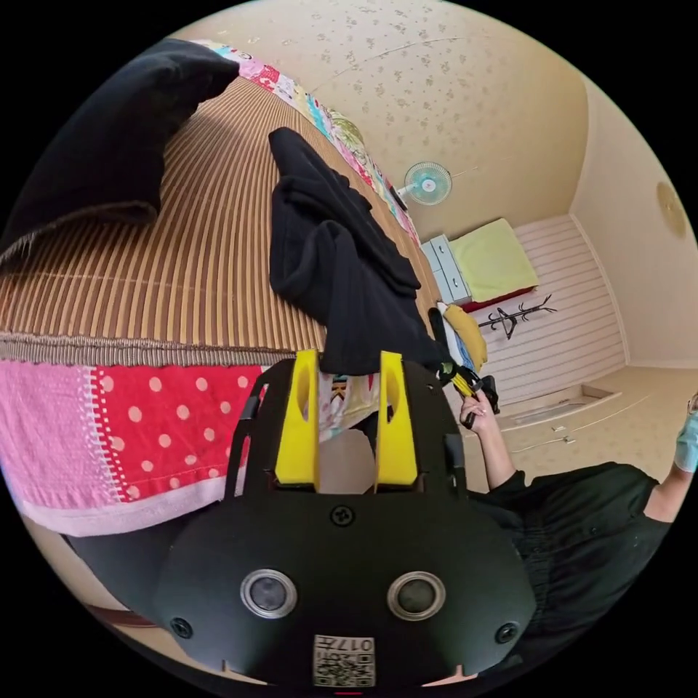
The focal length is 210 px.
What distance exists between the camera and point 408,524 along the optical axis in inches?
1.70

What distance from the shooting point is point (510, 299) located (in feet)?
6.826

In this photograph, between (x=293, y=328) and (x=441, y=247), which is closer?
(x=293, y=328)

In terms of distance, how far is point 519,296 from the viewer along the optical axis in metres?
2.007

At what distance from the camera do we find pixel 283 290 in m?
0.166

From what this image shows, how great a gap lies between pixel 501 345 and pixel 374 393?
8.913 feet

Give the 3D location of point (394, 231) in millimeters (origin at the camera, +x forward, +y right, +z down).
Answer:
(791, 186, -544)

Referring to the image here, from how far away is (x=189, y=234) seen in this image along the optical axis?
4.32 inches

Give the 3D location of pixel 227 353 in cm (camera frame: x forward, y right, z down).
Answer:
(12.1, -8.1, -0.2)

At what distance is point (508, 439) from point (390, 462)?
75.29 inches

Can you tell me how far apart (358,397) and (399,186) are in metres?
1.979

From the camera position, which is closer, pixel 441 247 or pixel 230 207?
pixel 230 207

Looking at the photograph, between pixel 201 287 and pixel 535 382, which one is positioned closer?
pixel 201 287

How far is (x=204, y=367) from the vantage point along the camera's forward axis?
108mm

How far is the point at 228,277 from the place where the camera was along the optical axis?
133mm

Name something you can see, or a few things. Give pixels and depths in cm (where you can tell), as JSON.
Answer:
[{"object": "black long sleeve", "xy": [342, 269]}, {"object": "patchwork quilt", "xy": [145, 429]}, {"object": "black cushion", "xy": [109, 138]}, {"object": "striped bamboo mat", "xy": [182, 254], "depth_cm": 10.4}]

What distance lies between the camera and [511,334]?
2013 mm

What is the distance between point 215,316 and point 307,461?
0.368ft
